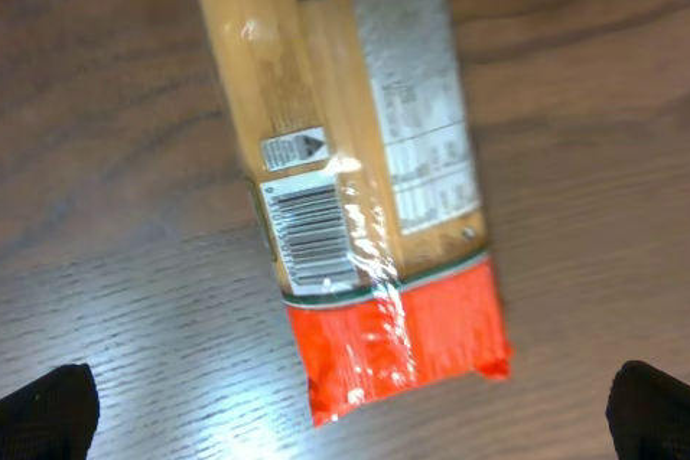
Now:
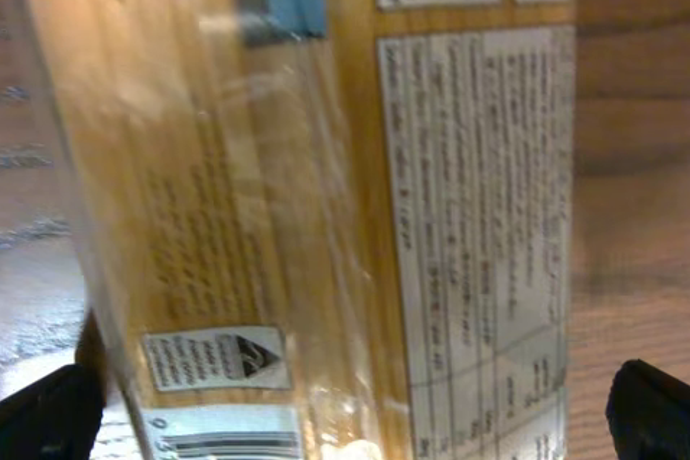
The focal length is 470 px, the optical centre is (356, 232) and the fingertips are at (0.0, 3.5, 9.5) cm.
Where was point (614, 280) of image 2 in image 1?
[502, 126]
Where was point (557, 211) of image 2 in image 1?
[446, 65]
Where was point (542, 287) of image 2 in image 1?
[442, 102]
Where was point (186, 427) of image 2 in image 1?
[282, 190]
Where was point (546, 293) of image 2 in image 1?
[445, 105]
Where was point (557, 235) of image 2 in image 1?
[448, 77]
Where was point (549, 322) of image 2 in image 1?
[450, 121]
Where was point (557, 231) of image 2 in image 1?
[447, 75]
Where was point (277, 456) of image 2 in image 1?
[327, 198]
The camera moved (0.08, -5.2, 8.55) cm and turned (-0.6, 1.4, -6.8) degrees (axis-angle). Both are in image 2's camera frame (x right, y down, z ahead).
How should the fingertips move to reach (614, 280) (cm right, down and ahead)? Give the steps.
Same point in image 1: (502, 126)
Lens distortion: small
Corrected for the turn = (502, 126) rotated by (0.6, -1.4, 6.8) degrees = (502, 139)
Shift in y = 139 − 280 = -141 px
Pixels from centre = 139 − 232 = -93 px
Depth = (focal length × move down − pixels from centre × move ahead) / shift = (470 × (-5.2) − (-93) × 8.55) / (-141) = (-2444 − (-795.15)) / (-141) = -1648.85 / (-141) = 11.7 cm
Right of the camera = (x − centre x) × depth / focal length = (614 − 356) × 11.7 / 470 = 6.4 cm
Down from the camera = (y − centre y) × depth / focal length = (280 − 232) × 11.7 / 470 = 1.2 cm
Offset = (right, down, depth) − fingertips = (6.4, 1.2, 11.7) − (0.0, 3.5, 9.5) = (6.4, -2.3, 2.2) cm
Between the fingers? no
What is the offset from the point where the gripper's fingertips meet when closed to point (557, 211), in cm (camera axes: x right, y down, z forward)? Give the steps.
Same point in image 1: (446, 65)
Lens distortion: small
Corrected for the turn = (446, 65) rotated by (0.6, -1.4, 6.8) degrees = (454, 71)
Shift in y = 71 − 211 = -140 px
Pixels from centre = 71 − 232 = -161 px
Depth = (focal length × move down − pixels from centre × move ahead) / shift = (470 × (-5.2) − (-161) × 8.55) / (-140) = (-2444 − (-1376.55)) / (-140) = -1067.45 / (-140) = 7.6 cm
Right of the camera = (x − centre x) × depth / focal length = (557 − 356) × 7.6 / 470 = 3.3 cm
Down from the camera = (y − centre y) × depth / focal length = (211 − 232) × 7.6 / 470 = -0.3 cm
Offset = (right, down, depth) − fingertips = (3.3, -0.3, 7.6) − (0.0, 3.5, 9.5) = (3.3, -3.8, -1.9) cm
Between the fingers? no
